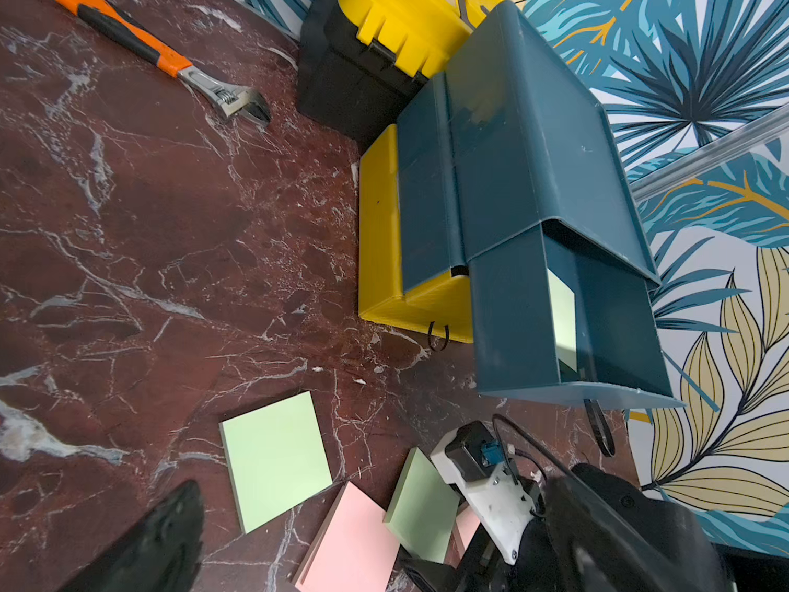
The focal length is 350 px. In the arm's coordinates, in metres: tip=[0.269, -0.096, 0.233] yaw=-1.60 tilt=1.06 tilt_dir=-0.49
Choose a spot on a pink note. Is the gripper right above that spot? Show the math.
Pink note: at (343, 576)
Where the gripper would land: (184, 477)
Gap right in the picture ≈ 0.132 m
Gap up in the picture ≈ -0.071 m
Picture right, in the arm's axes = (cos(yaw), sin(yaw)) = (cos(-1.60), sin(-1.60)) = (-0.029, -1.000)
Picture up, in the arm's axes = (-sin(yaw), cos(yaw)) = (1.000, -0.029)
Move = gap right × picture right + gap up × picture up = 0.132 × (-0.029, -1.000) + (-0.071) × (1.000, -0.029) = (-0.075, -0.130) m
Goal = tip + move = (0.269, -0.096) + (-0.075, -0.130) = (0.194, -0.226) m
Length of the move = √((-0.075)² + (-0.130)²) = 0.150 m
Lined up (within 0.02 m)? 0.150 ≥ 0.02, so no
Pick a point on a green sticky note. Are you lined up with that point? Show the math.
Green sticky note: at (277, 461)
Where the gripper would land: (184, 477)
Gap right in the picture ≈ 0.065 m
Gap up in the picture ≈ 0.010 m
Picture right, in the arm's axes = (cos(yaw), sin(yaw)) = (cos(-1.60), sin(-1.60)) = (-0.029, -1.000)
Picture up, in the arm's axes = (-sin(yaw), cos(yaw)) = (1.000, -0.029)
Move = gap right × picture right + gap up × picture up = 0.065 × (-0.029, -1.000) + 0.010 × (1.000, -0.029) = (0.008, -0.065) m
Goal = tip + move = (0.269, -0.096) + (0.008, -0.065) = (0.277, -0.161) m
Length of the move = √(0.008² + (-0.065)²) = 0.065 m
Lined up (within 0.02 m)? 0.065 ≥ 0.02, so no
